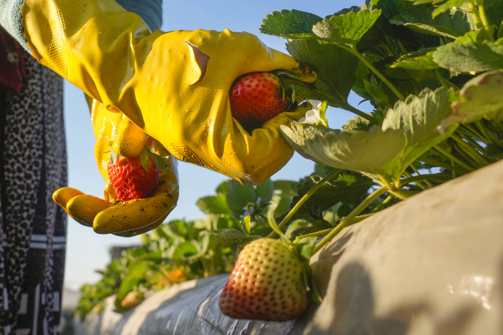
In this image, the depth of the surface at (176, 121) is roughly 38.3 centimeters.
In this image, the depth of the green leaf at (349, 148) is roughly 30.7 centimeters.
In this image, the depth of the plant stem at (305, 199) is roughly 37.4 centimeters.
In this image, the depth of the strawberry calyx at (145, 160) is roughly 46.6 centimeters.
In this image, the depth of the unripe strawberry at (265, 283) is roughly 31.9 centimeters.
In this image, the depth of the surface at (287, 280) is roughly 32.1 centimeters.
